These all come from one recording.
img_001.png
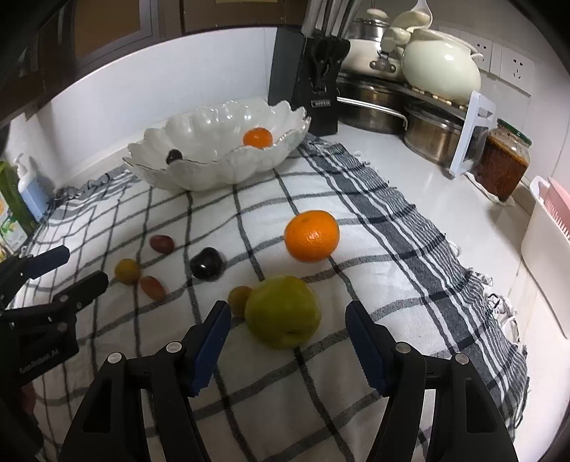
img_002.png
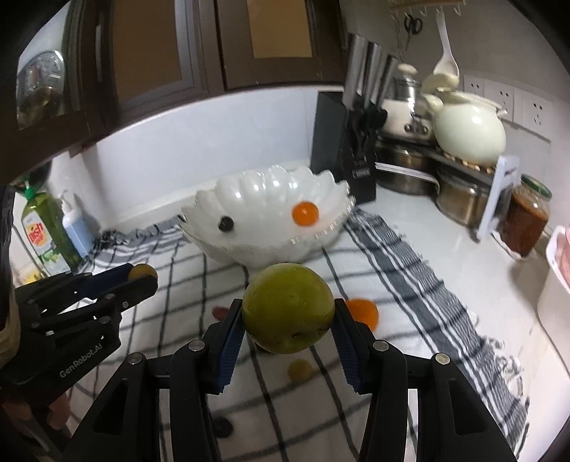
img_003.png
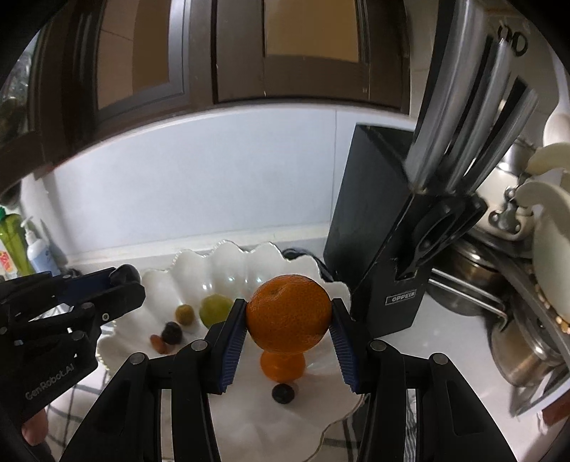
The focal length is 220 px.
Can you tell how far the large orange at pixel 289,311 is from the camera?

9.8 centimeters

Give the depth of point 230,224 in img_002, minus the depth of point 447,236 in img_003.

23.3 centimeters

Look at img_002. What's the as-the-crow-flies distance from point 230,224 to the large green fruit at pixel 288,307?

30.6 centimeters

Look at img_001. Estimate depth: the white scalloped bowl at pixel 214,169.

20.8 centimeters

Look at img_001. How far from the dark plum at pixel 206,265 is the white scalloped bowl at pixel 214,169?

10.2 centimeters

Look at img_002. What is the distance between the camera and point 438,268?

27.1 centimeters

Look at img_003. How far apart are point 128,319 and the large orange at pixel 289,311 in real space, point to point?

23.3 centimeters

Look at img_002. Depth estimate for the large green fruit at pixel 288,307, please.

9.4 centimeters

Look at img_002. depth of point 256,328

9.8 centimeters

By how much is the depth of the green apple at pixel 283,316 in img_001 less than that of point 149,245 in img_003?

21.3 centimeters

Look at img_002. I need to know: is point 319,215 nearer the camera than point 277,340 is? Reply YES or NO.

NO

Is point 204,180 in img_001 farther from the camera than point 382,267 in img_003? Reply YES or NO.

YES

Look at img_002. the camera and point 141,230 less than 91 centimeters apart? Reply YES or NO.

YES

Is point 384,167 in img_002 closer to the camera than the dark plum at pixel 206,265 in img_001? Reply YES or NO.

NO

